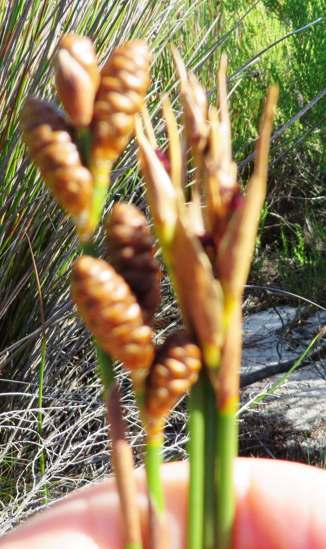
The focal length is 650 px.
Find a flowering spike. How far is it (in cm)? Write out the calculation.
Position in the image: (58, 158)
Edge pixels: (29, 97), (84, 230)
Apparent size = √((84 - 29)² + (230 - 97)²) = 144 px
Real size ≈ 1.6 cm
Distance = focal length · real size / apparent size = 650 · 1.6 / 144 = 7.2 cm
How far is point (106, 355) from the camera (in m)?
0.08
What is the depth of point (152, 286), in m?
0.08
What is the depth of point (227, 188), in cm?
7.9
